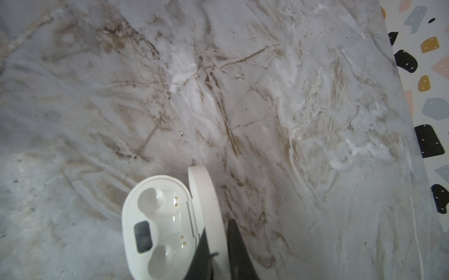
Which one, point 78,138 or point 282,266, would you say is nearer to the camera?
point 78,138

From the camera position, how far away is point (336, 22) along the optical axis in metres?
0.24

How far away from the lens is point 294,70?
0.635 ft

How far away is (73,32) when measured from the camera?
11.3 cm

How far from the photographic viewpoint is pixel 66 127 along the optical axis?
10.4 centimetres

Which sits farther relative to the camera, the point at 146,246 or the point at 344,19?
the point at 344,19

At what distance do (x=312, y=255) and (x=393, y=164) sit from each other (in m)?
0.21

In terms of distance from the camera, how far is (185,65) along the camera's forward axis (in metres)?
0.14

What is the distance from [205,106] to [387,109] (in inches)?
12.58

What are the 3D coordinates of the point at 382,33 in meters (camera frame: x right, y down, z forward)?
(0.305, -0.186, 0.297)

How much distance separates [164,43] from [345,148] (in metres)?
0.24

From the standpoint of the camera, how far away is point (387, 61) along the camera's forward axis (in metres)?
0.29

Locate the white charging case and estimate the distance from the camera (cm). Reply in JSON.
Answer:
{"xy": [158, 230], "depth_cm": 9.0}

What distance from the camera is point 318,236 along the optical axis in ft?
0.56

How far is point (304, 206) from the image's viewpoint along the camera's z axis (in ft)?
0.56

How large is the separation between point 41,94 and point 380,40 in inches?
18.76

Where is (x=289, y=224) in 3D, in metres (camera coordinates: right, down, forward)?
(0.069, 0.082, 0.159)

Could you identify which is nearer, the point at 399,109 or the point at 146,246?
the point at 146,246
